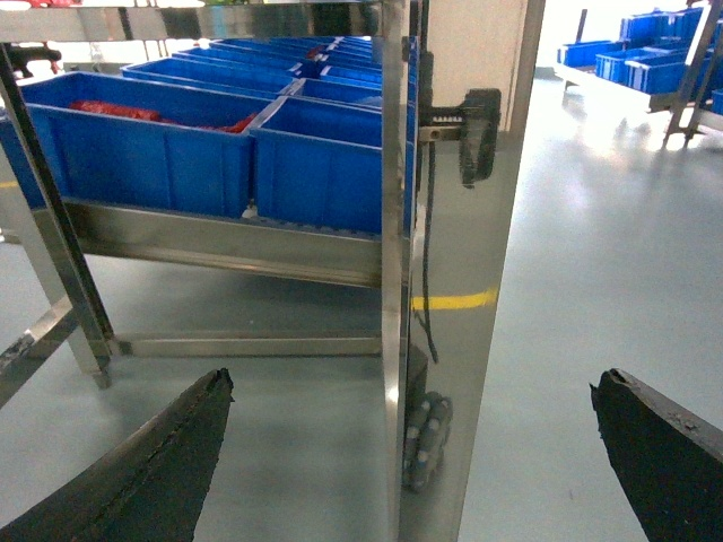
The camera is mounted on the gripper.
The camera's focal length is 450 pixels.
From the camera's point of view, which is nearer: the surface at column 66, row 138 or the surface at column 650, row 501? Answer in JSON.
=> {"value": "surface at column 650, row 501"}
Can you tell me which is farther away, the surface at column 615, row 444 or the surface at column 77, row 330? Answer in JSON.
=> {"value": "surface at column 77, row 330"}
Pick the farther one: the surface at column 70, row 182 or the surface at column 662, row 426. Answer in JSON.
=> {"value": "surface at column 70, row 182"}
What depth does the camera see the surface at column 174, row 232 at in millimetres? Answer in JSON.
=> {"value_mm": 837}
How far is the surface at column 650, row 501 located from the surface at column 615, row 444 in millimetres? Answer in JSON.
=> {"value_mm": 12}
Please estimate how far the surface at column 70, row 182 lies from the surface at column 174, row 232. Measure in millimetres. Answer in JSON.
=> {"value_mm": 220}
